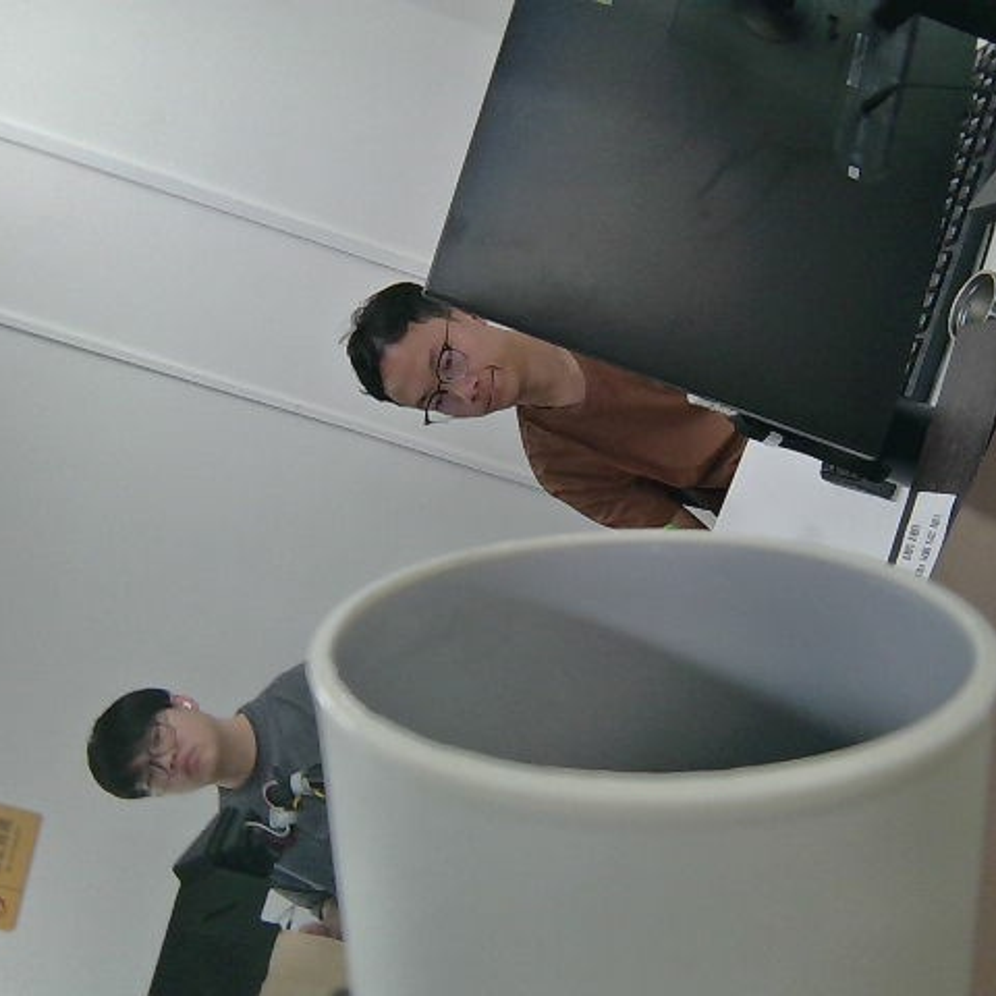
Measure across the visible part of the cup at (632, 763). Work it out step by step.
Real size ≈ 7.1 cm
Endpoints: (324, 763), (986, 763)
Size in the image = 986 - 324 = 662 px
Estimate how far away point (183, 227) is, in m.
2.301
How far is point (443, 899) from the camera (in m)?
0.093
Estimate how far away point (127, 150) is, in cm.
224.7
